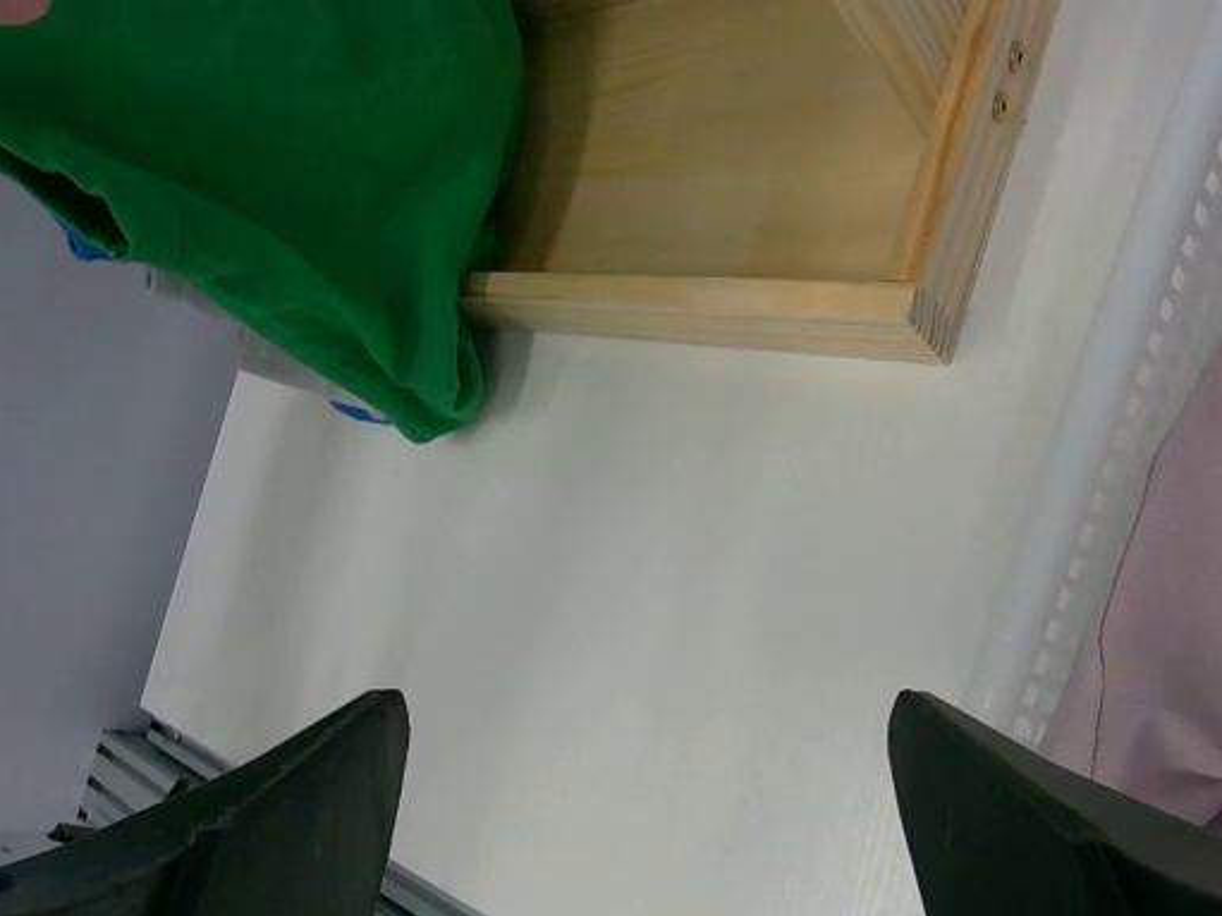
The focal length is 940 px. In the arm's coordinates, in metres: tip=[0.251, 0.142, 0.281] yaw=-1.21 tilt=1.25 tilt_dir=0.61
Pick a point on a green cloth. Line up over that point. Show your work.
Green cloth: pixel (300, 156)
Where the gripper would land: (1068, 801)
Offset right in the picture ~ -0.279 m
Offset up in the picture ~ 0.316 m
Picture right, in the arm's axes = (cos(yaw), sin(yaw)) = (cos(-1.21), sin(-1.21)) = (0.353, -0.936)
Picture up, in the arm's axes = (-sin(yaw), cos(yaw)) = (0.936, 0.353)
Move = offset right * picture right + offset up * picture up = -0.279 * (0.353, -0.936) + 0.316 * (0.936, 0.353) = (0.197, 0.373) m
New position = tip + move = (0.251, 0.142) + (0.197, 0.373) = (0.448, 0.515) m
Distance to move = sqrt(0.197**2 + 0.373**2) = 0.422 m
Lined up before moving (within 0.02 m)? 0.422 >= 0.02, so no
